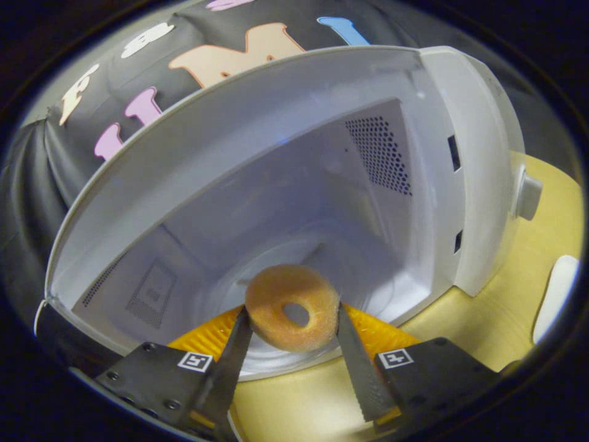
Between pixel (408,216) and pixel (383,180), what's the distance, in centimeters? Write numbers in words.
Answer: Three centimetres.
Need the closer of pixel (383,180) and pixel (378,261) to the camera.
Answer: Pixel (383,180).
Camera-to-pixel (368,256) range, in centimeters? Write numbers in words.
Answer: Twenty-three centimetres.
